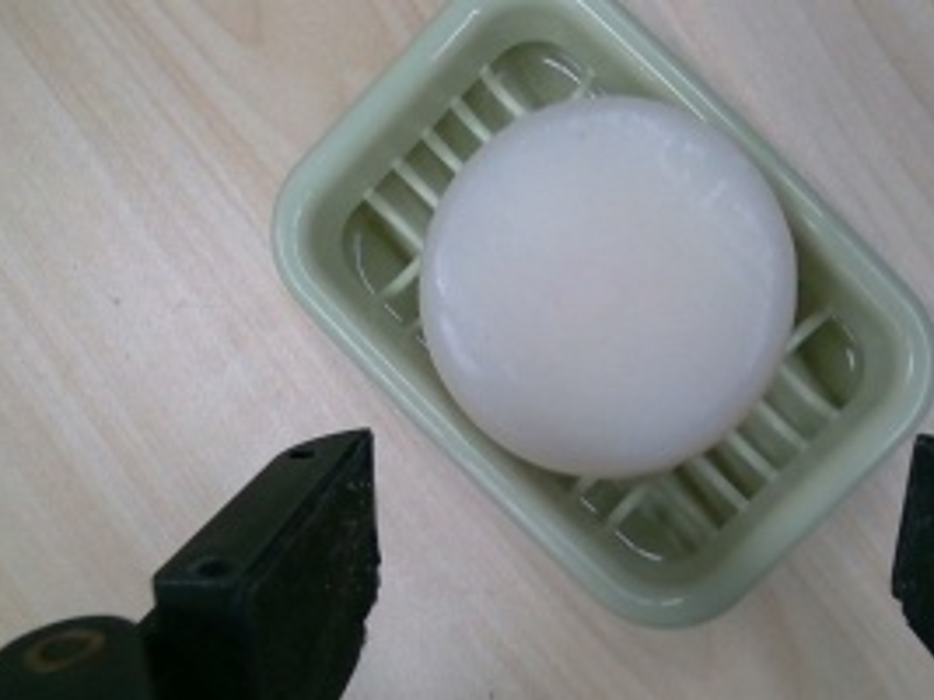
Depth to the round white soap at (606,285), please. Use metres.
About 0.125 metres.
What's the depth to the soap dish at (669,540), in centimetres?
About 16.4 centimetres.
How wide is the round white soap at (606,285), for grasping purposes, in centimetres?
About 6.2 centimetres.
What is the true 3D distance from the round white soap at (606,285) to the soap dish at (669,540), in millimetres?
About 64 millimetres.
